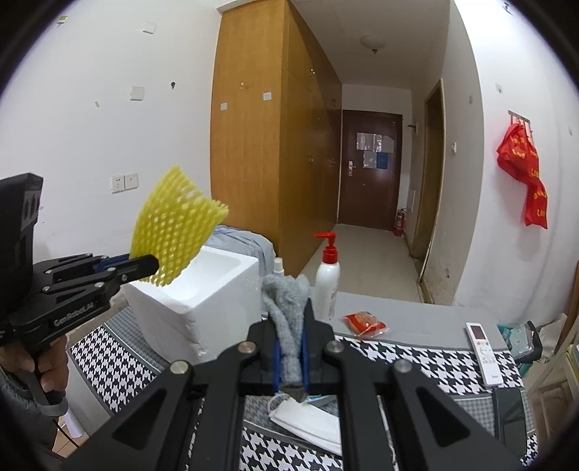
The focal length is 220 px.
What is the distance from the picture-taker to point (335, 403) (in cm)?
26.6

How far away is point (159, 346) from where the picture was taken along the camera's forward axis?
0.984ft

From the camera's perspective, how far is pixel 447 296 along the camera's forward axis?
123.1 centimetres

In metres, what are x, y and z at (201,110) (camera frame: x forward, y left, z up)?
(1.322, 0.654, 1.003)

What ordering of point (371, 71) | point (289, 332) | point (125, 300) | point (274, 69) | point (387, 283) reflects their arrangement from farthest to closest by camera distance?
point (371, 71) → point (387, 283) → point (274, 69) → point (125, 300) → point (289, 332)

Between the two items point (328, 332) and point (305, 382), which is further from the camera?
point (328, 332)

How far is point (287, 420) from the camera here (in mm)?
217

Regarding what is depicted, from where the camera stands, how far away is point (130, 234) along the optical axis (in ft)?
3.392

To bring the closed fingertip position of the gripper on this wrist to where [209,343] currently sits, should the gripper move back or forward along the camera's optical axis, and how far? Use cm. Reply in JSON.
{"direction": "forward", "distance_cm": 13.6}

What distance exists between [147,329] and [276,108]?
1.425 metres

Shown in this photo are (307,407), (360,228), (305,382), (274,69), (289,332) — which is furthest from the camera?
(360,228)

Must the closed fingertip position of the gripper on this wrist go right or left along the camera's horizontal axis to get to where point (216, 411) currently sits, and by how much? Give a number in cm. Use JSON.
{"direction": "left", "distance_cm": 2.2}

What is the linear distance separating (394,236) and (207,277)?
3.500 meters

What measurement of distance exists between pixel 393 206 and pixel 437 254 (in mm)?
2087

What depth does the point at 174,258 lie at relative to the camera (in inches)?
7.01

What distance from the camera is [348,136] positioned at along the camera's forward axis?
11.060 feet

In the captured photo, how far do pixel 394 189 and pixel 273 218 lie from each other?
2.758 m

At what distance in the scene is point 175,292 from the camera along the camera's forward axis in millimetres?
392

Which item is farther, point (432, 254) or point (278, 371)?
point (432, 254)

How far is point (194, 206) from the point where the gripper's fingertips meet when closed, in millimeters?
103

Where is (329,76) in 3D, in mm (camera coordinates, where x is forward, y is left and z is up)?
(2236, -512, 2212)

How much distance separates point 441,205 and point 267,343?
81.50 inches

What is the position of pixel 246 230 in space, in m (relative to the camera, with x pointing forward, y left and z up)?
(1.659, 0.330, 0.123)

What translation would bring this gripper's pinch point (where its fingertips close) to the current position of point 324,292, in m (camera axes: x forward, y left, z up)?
(0.255, -0.061, -0.045)

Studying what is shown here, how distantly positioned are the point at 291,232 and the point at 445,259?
1.267 metres

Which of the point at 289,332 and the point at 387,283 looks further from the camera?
the point at 387,283

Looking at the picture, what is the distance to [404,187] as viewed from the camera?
3303 millimetres
